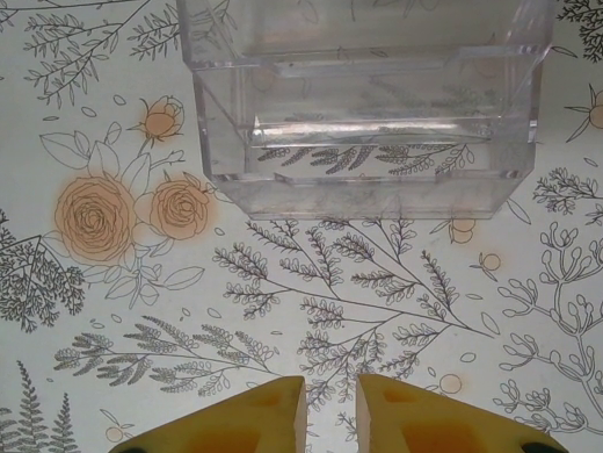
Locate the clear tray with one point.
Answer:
(369, 182)

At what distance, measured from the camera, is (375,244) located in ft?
0.617

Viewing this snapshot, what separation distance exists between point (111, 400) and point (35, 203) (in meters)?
0.099

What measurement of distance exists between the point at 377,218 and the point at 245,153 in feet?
0.203

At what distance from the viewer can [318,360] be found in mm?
199

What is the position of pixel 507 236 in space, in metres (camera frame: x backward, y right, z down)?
(-0.178, 0.083, 0.004)

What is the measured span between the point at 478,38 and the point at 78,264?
19.9 cm

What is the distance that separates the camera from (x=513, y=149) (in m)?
0.173

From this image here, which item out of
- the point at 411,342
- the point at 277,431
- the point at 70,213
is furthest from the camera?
the point at 70,213

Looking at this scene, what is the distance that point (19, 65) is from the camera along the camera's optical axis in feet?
0.681

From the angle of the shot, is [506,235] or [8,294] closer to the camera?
[506,235]

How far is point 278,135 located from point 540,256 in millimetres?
117

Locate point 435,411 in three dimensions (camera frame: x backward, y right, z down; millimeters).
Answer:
(-72, 22, 30)

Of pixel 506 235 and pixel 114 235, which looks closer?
pixel 506 235

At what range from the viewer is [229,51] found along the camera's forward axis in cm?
18.9

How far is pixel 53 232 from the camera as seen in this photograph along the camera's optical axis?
8.45 inches

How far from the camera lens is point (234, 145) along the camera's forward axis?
0.635ft

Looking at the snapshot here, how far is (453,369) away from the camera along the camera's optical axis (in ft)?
0.618
